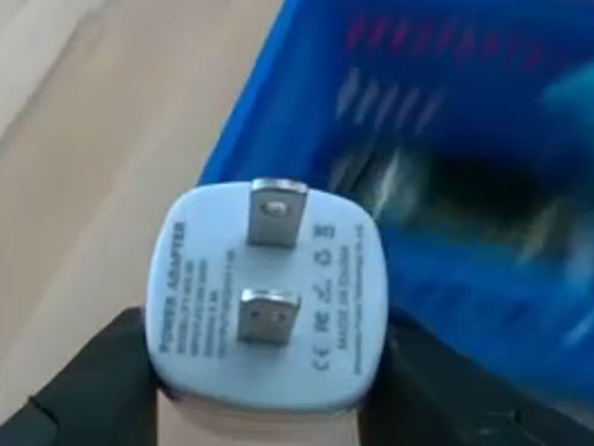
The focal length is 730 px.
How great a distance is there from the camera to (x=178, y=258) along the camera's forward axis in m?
0.092

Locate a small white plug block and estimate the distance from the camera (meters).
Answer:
[267, 296], 0.085 meters

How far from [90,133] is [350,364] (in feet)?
0.656

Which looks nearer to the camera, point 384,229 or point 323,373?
point 323,373

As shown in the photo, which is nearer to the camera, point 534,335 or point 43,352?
point 534,335

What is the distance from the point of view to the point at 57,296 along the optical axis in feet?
0.710

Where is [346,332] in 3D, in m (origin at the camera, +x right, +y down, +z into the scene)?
(0.005, 0.013, 0.090)

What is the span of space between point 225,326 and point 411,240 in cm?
12.0

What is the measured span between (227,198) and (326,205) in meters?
0.013

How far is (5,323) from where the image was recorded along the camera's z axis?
20.9 cm

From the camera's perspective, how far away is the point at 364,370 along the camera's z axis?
0.088 metres

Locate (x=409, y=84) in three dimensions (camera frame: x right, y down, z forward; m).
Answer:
(0.037, -0.047, 0.253)

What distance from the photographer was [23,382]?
19.7 cm

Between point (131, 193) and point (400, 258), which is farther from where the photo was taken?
point (131, 193)

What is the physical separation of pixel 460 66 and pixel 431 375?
17.8 centimetres

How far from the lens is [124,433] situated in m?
0.070

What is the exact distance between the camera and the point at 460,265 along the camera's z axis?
0.162 metres

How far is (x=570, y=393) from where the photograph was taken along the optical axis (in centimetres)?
19.7
